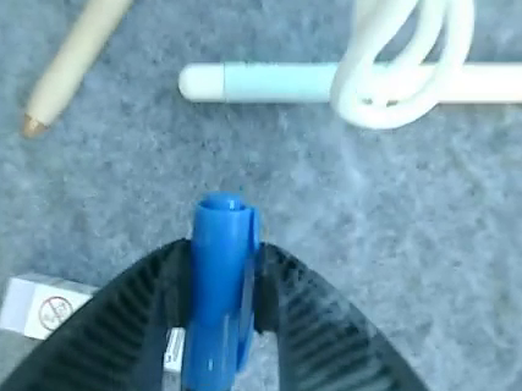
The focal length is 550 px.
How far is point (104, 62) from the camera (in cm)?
18.6
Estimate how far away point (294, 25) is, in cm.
18.8
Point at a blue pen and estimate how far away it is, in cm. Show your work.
Location: (224, 240)
Edge pixels: (191, 318), (252, 322)
Size in pixels = √((252 − 191)² + (322 − 318)²) = 61 px
Actual size ≈ 1.4 cm
Distance = focal length × actual size ÷ size in pixels = 550 × 1.4 ÷ 61 = 12.6 cm
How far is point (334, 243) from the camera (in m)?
0.181
